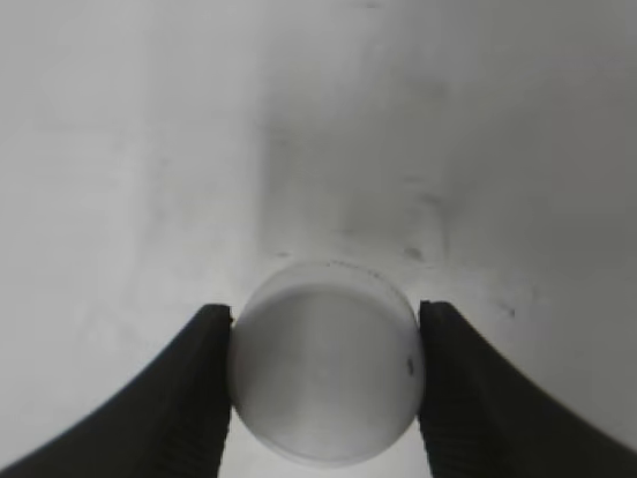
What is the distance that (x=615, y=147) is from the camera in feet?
0.42

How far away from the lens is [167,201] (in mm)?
147

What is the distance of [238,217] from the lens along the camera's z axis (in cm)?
14.6

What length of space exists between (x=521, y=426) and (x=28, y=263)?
0.448 feet

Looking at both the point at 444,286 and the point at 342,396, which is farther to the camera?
the point at 444,286

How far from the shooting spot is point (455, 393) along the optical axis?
0.303 ft

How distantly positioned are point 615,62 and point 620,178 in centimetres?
2.6

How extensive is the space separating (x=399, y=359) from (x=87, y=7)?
10.7 cm

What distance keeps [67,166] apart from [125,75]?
0.096ft

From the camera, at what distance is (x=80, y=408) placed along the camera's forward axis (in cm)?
17.2

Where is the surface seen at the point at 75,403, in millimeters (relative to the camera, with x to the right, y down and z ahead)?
(-72, 49, 172)

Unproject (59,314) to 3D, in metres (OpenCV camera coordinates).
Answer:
(-0.073, 0.021, 0.163)

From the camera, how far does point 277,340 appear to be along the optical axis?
109 mm

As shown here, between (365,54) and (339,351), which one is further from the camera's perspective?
(365,54)

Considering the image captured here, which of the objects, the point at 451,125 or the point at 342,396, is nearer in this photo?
the point at 342,396

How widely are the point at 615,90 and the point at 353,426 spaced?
91 millimetres

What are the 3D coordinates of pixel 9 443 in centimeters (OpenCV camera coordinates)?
(-9.5, 6.3, 18.0)

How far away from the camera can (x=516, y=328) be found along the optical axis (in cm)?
14.5

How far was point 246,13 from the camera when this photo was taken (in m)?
0.13

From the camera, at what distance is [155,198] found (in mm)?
147

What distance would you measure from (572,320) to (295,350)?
0.08 m
